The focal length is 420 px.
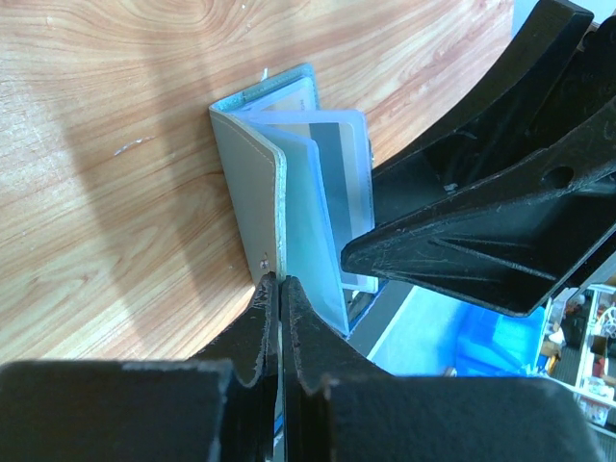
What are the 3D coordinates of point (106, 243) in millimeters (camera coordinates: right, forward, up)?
(-77, 155, -5)

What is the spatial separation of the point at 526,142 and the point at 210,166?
0.139m

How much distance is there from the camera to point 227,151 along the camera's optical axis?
0.575 feet

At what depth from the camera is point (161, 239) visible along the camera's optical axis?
17.6cm

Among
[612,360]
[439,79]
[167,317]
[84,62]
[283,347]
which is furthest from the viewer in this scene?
[612,360]

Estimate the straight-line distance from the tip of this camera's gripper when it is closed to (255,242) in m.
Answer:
0.040

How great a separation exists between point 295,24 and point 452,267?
0.485 feet

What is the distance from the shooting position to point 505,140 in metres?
0.181

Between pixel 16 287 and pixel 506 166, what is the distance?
199 mm

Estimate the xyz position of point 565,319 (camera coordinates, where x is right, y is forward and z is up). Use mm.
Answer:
(2896, 4814, -996)

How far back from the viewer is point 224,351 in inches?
3.20

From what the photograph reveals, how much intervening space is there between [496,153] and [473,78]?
36.6 centimetres

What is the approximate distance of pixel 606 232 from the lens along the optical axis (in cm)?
14.4

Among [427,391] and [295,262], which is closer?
[427,391]

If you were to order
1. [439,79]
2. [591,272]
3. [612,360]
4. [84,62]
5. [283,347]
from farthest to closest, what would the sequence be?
[612,360] > [439,79] > [591,272] > [84,62] > [283,347]

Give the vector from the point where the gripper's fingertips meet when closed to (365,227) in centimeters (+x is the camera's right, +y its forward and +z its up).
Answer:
(3.4, 2.8, 2.0)

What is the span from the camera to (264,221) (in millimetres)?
155

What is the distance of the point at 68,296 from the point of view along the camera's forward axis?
0.480 ft

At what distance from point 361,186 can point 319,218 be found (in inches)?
1.20

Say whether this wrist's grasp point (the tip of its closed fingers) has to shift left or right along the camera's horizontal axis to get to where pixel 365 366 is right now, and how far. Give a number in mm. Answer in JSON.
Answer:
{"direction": "right", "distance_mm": 20}

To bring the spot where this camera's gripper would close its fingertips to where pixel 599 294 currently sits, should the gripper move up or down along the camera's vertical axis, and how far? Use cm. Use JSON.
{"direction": "down", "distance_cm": 70.2}

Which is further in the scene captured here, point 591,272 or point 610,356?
point 610,356

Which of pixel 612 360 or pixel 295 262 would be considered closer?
pixel 295 262

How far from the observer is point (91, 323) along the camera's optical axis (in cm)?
15.6

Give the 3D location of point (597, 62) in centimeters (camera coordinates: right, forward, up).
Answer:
(10.5, 15.6, 6.1)

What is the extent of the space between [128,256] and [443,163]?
13.9 cm

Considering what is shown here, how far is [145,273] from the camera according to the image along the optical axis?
0.566 feet
